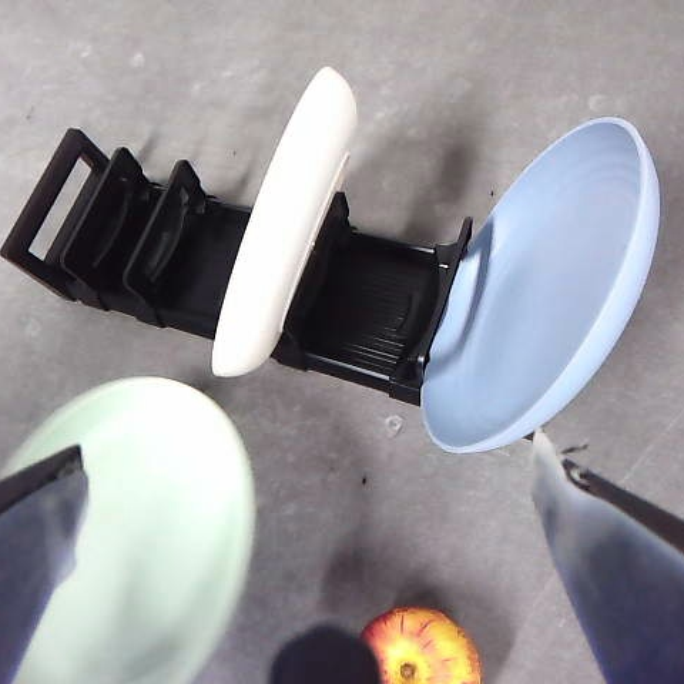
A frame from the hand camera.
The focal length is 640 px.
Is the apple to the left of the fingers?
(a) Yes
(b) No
(b) No
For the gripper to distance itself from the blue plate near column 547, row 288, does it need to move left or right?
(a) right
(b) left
(b) left
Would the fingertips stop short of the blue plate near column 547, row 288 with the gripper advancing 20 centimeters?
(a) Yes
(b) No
(a) Yes
